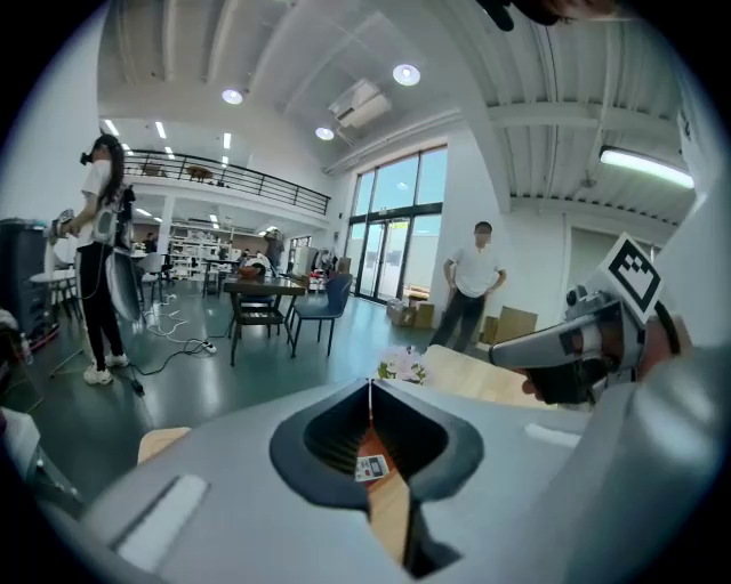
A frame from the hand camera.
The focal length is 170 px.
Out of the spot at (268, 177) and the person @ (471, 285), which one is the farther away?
The spot at (268, 177), by depth.

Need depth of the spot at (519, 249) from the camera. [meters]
It's 2.222 meters away.

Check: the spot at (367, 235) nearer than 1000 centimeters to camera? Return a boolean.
true

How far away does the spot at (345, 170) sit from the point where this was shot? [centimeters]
522.9 centimeters, roughly.

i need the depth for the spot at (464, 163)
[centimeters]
Its depth is about 271.2 centimeters.

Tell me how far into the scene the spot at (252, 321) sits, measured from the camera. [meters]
Maybe 1.204 meters.

